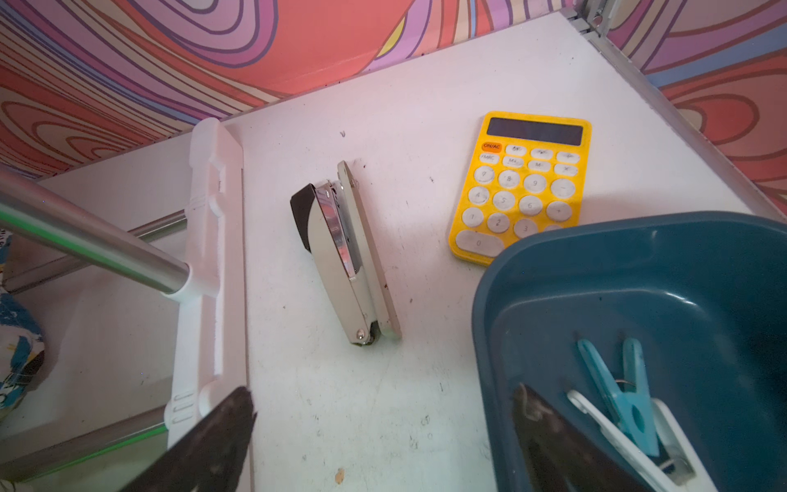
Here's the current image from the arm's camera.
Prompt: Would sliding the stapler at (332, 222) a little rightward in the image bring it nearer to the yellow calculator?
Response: Yes.

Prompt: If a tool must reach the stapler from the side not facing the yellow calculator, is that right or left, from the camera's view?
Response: Left.

